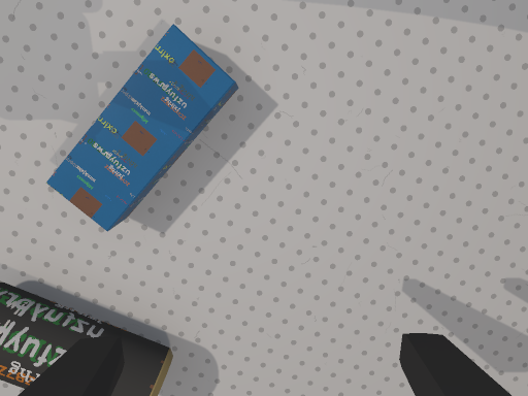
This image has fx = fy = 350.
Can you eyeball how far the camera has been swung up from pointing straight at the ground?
12 degrees.

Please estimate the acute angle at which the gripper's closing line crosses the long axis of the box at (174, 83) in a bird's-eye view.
47 degrees.

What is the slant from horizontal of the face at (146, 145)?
0 degrees.

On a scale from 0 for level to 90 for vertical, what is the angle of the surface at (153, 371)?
58 degrees.

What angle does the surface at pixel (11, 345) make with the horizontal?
27 degrees.

